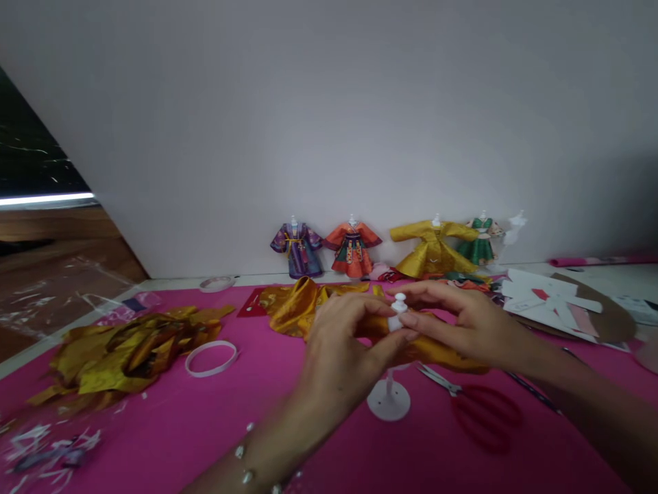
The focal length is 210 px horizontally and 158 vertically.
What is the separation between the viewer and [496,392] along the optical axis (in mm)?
280

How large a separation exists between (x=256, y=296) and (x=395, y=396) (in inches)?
17.64

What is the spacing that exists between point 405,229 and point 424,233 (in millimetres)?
56

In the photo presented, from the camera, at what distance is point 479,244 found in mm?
604

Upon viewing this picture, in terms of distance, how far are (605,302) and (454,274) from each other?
36.1 cm

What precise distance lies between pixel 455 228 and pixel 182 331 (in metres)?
0.732

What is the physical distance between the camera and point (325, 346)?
0.157m

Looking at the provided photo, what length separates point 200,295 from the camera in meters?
0.636

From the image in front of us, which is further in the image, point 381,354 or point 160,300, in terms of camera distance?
point 160,300

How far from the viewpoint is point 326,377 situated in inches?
5.90

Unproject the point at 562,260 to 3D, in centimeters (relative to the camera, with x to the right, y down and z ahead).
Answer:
(81.2, 6.4, 65.0)

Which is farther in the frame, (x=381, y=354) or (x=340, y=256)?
(x=340, y=256)

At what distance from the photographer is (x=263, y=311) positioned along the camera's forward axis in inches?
21.30

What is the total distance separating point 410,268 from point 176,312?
61.9cm

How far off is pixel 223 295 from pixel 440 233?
64.8cm

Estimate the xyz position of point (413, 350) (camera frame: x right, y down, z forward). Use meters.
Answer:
(0.080, 0.128, 0.190)

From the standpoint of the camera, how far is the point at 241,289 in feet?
2.159

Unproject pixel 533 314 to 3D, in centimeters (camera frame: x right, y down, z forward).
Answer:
(44.9, 19.6, 41.3)

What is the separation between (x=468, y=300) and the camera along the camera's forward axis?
164mm

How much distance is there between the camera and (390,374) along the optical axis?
10.38 inches
